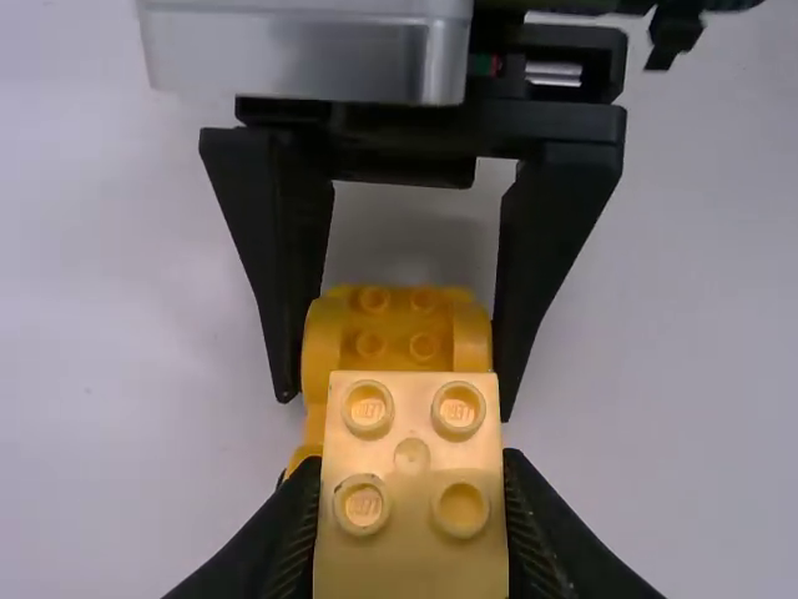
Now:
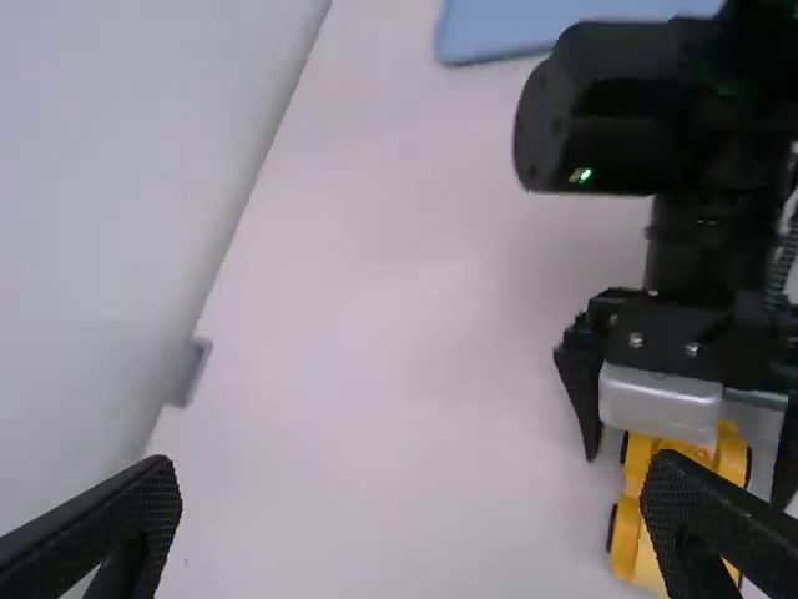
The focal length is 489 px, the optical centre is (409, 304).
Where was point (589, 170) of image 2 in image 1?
moved
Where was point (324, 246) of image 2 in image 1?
out of view
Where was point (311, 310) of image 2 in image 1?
out of view
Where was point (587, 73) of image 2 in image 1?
out of view
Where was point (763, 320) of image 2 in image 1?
moved
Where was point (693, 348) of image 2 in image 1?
moved
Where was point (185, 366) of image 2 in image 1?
out of view
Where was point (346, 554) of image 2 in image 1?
out of view
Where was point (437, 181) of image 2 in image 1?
out of view
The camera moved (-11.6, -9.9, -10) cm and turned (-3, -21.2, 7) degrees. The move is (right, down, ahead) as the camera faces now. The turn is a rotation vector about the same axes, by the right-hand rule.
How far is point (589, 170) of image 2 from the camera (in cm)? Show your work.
Match in image 1: it moved, so can't triangulate
Estimated depth ≈ 20.3 cm
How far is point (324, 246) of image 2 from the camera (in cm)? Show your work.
Match in image 1: out of view, so can't triangulate
Estimated depth ≈ 45.6 cm
